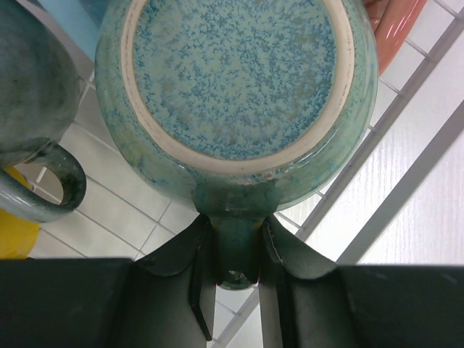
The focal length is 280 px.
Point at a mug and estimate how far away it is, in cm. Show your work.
Location: (39, 77)
Edge pixels: (43, 25), (43, 222)
Apparent span = 222 - 25 = 197 px
Actual span ≈ 9.6 cm
Depth = focal length * actual span / apparent span = 280 * 9.6 / 197 = 13.6 cm
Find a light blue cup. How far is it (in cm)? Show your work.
Location: (237, 101)
Edge pixels: (117, 144), (356, 144)
Apparent span = 356 - 117 = 239 px
Actual span ≈ 7.8 cm
Depth = focal length * actual span / apparent span = 280 * 7.8 / 239 = 9.1 cm
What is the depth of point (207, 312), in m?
0.099
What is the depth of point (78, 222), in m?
0.203
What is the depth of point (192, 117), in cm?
8.5
